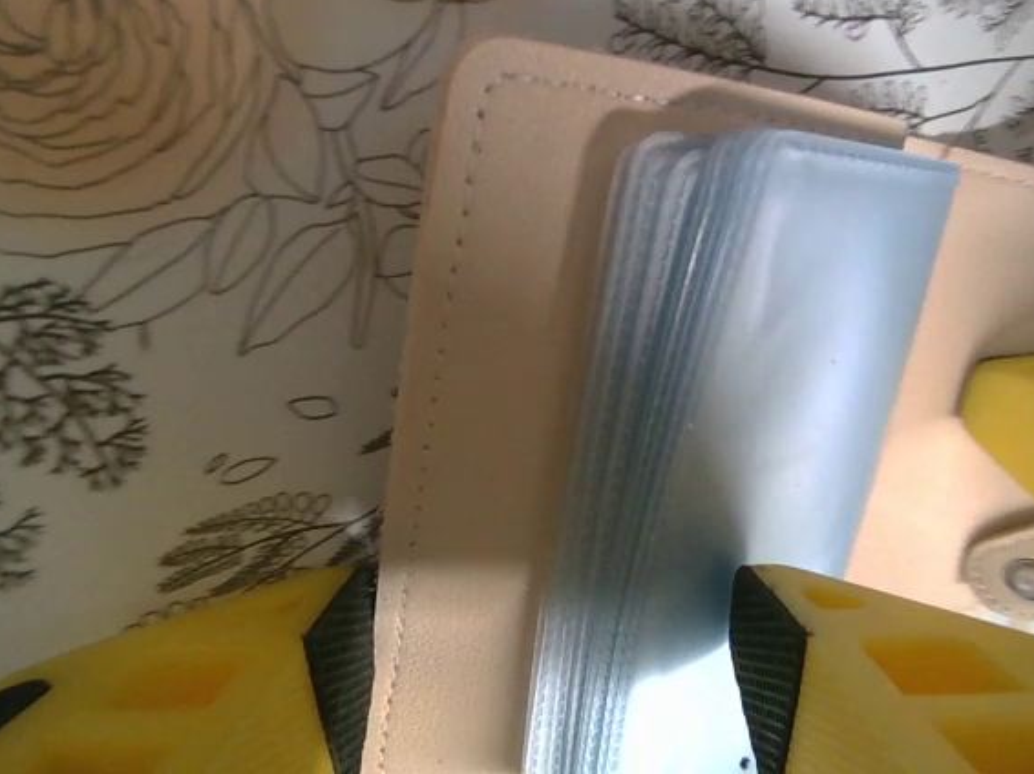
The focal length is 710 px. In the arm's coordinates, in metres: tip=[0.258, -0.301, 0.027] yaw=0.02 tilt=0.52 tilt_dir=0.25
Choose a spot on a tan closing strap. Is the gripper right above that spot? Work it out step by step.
Tan closing strap: at (1031, 572)
Spot straight below the gripper: (544, 582)
Offset right in the image ≈ 0.115 m
Offset up in the image ≈ -0.038 m
Image right, in the arm's axes = (cos(yaw), sin(yaw)) = (cos(0.02), sin(0.02)) = (1.000, 0.020)
Image up, in the arm's axes = (-sin(yaw), cos(yaw)) = (-0.020, 1.000)
Move = offset right × image right + offset up × image up = 0.115 × (1.000, 0.020) + (-0.038) × (-0.020, 1.000) = (0.116, -0.036) m
New position = tip + move = (0.258, -0.301) + (0.116, -0.036) = (0.374, -0.337) m
Length of the move = √(0.116² + (-0.036)²) = 0.121 m
Lined up (within 0.02 m)? 0.121 ≥ 0.02, so no
